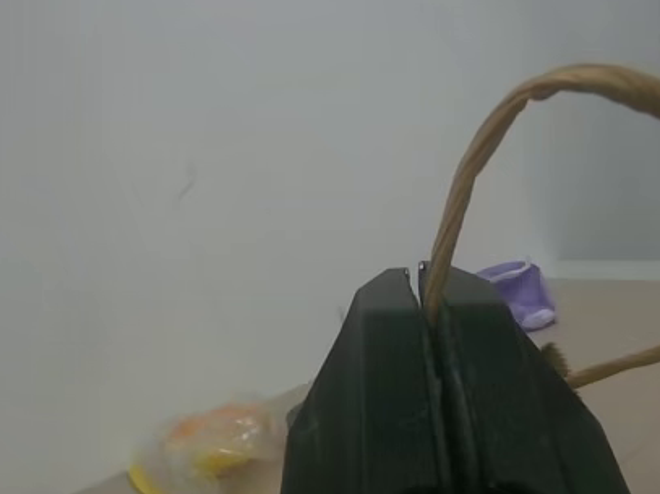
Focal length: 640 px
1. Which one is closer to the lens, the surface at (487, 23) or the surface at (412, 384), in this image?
the surface at (412, 384)
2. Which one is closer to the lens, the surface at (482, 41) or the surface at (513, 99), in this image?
the surface at (513, 99)
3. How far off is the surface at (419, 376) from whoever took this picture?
6.6 centimeters
